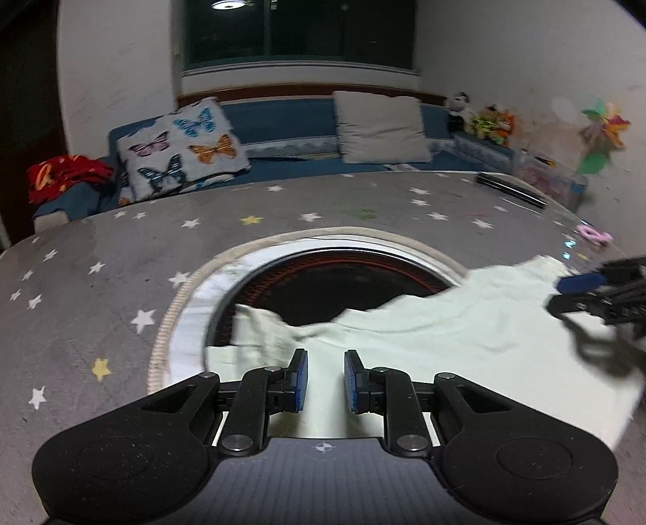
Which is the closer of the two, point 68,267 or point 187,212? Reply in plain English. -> When point 68,267 and point 187,212 are compared by distance to the camera, the closer is point 68,267.
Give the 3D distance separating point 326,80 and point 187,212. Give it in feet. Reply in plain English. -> The 3D distance between point 326,80 and point 187,212 comes to 7.5 ft.
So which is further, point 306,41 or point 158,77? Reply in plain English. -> Between point 306,41 and point 158,77, the one lying at greater depth is point 306,41.
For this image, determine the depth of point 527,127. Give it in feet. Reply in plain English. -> From the lens, point 527,127 is about 4.6 ft away.
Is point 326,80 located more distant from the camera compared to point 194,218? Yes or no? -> Yes
